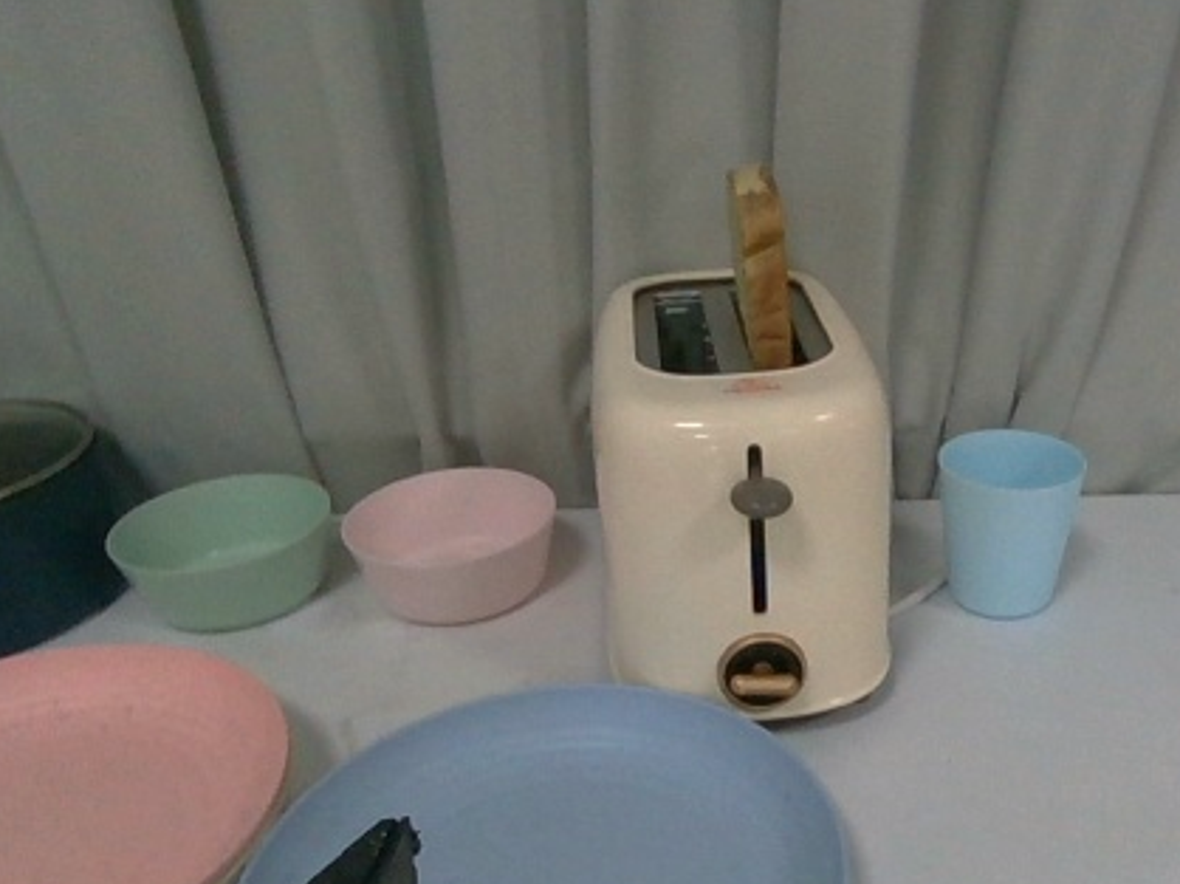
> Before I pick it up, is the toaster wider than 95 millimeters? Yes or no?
Yes.
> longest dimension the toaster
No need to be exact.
Roughly 187 millimeters.
